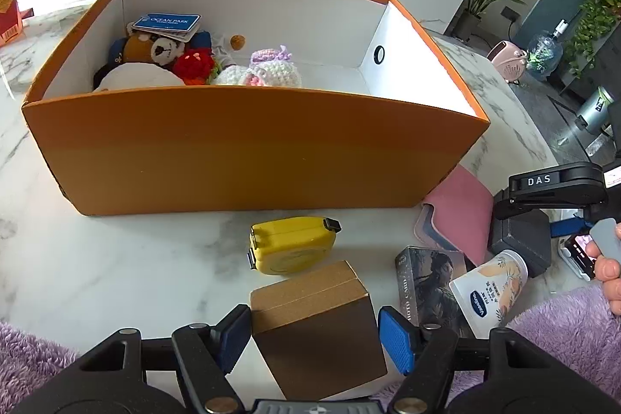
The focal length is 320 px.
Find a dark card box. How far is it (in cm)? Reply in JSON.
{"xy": [430, 283], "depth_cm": 22.9}
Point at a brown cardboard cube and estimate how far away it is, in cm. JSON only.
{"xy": [316, 335], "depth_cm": 13.0}
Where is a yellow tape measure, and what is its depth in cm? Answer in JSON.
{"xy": [292, 244], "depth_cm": 18.7}
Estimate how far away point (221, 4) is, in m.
0.26
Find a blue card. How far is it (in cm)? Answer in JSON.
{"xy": [167, 24], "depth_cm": 22.3}
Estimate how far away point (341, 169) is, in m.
0.22
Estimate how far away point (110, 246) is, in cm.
20.1
